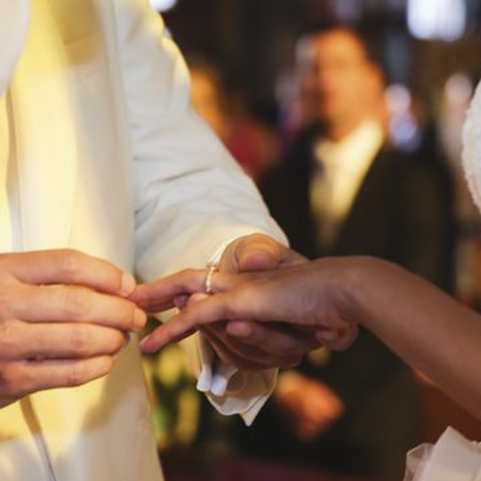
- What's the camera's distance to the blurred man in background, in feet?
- I'd estimate 9.4 ft.
